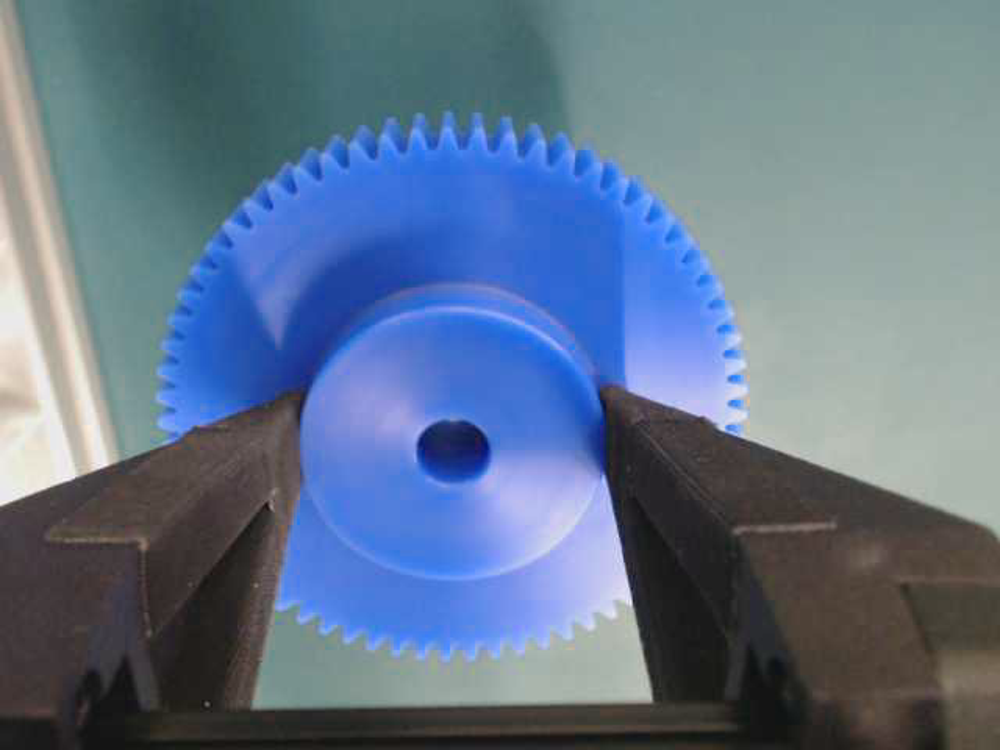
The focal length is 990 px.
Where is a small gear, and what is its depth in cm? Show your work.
Position in the image: (453, 280)
Edge pixels: (297, 606), (594, 154)
Size in the image = sqrt((594 - 297)**2 + (606 - 154)**2) = 541 px
Real size ~ 9.6 cm
Depth = focal length * real size / size in the image = 990 * 9.6 / 541 = 17.6 cm
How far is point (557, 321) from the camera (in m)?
0.168
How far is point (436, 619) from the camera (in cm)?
18.2
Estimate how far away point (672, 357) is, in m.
0.171
